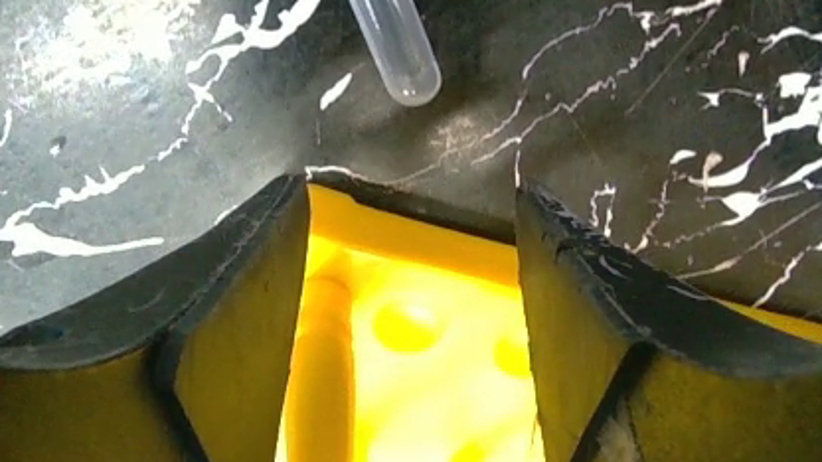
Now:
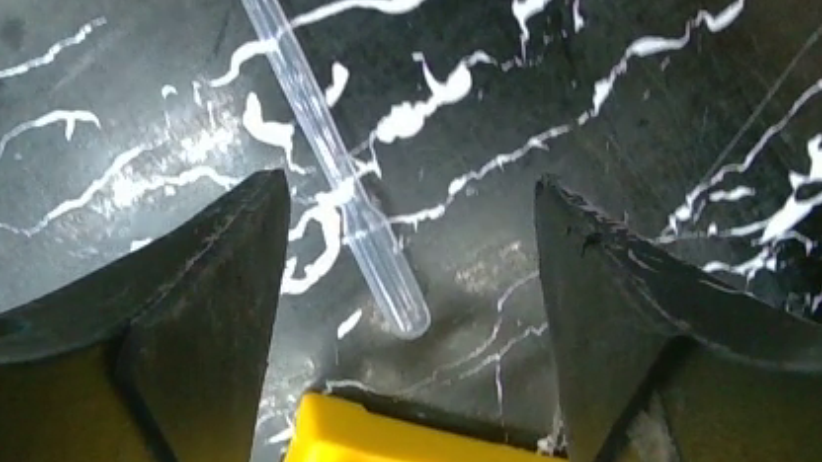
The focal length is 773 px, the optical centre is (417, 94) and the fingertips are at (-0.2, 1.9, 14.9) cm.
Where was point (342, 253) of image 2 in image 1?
out of view
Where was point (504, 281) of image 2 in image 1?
[534, 38]
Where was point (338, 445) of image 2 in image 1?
[322, 238]
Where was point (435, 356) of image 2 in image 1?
[444, 133]
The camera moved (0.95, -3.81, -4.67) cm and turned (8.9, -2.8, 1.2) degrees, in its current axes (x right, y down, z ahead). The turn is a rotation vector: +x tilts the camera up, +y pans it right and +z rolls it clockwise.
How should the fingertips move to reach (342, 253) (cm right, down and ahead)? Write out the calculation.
In image 1: out of view, so can't triangulate
Estimated depth ≈ 20.7 cm
Right of the camera = (x - centre x) · depth / focal length = (342 - 417) · 20.7 / 773 = -2.0 cm
Down from the camera = (y - centre y) · depth / focal length = (253 - 94) · 20.7 / 773 = 4.3 cm
Offset = (right, down, depth) - fingertips = (-2.0, 4.3, 20.7) - (-0.2, 1.9, 14.9) = (-1.8, 2.4, 5.8) cm
Is that point where the fingertips would close? no
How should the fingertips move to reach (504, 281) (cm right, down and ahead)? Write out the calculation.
In image 1: (534, 38)
Lens distortion: small
Without the rotation = (534, 38) rotated by (-8.9, 2.8, -1.2) degrees = (573, 156)
Parallax in y = 156 - 281 = -125 px
Pixels from centre = 156 - 94 = 62 px
Depth = (focal length · move down - pixels from centre · move ahead) / parallax = (773 · (-3.81) - 62 · (-4.67)) / (-125) = (-2945.13 - (-289.54)) / (-125) = -2655.59 / (-125) = 21.2 cm
Right of the camera = (x - centre x) · depth / focal length = (504 - 417) · 21.2 / 773 = 2.4 cm
Down from the camera = (y - centre y) · depth / focal length = (281 - 94) · 21.2 / 773 = 5.1 cm
Offset = (right, down, depth) - fingertips = (2.4, 5.1, 21.2) - (-0.2, 1.9, 14.9) = (2.6, 3.2, 6.3) cm
Is that point where the fingertips would close? no
